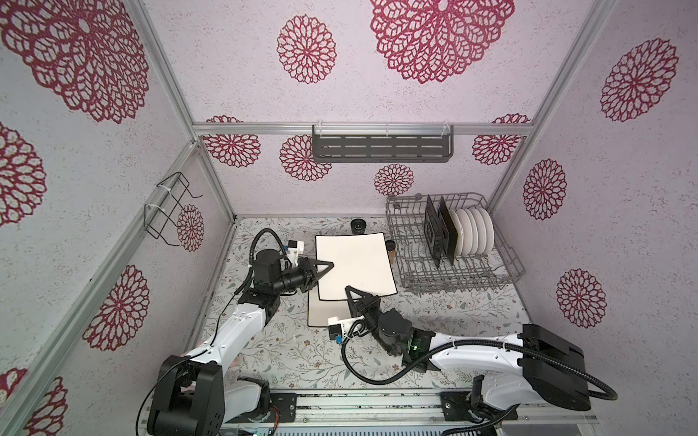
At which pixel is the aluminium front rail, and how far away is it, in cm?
(285, 408), 74.8 cm
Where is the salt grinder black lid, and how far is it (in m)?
(356, 223), 1.044 m
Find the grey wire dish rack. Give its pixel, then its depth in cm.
(453, 242), 95.0 cm
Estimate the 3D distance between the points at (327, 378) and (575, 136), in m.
1.029
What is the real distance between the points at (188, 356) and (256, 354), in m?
0.439
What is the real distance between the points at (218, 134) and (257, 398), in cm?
86.8
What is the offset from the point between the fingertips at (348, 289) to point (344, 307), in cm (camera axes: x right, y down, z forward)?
-0.9, 4.3, -3.0
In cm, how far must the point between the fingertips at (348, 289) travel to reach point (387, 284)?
11.0
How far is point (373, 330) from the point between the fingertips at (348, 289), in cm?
14.3
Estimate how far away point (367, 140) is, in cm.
96.1
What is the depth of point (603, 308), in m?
0.723
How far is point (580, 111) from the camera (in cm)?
78.3
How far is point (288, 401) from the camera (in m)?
0.760
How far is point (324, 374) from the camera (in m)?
0.812
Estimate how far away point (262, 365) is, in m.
0.830
